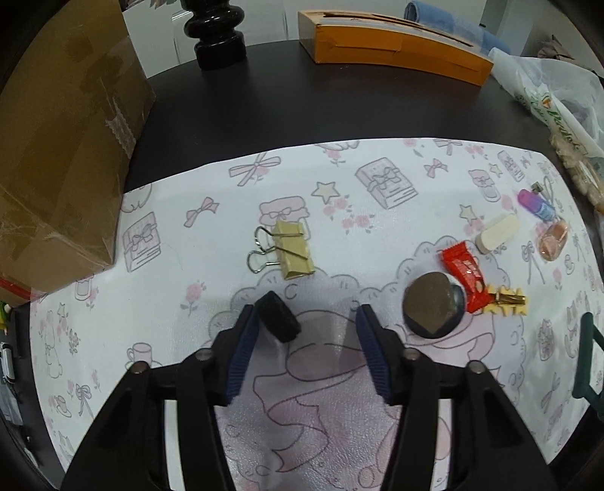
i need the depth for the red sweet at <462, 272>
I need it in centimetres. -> 12.1 cm.
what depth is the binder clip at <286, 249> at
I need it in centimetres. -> 12.7 cm.
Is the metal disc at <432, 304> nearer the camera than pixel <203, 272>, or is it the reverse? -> The metal disc at <432, 304>.
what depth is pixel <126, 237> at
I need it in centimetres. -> 14.5 cm.
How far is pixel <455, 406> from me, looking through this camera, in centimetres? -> 5.7 cm.
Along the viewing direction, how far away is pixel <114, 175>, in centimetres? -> 14.4 cm.
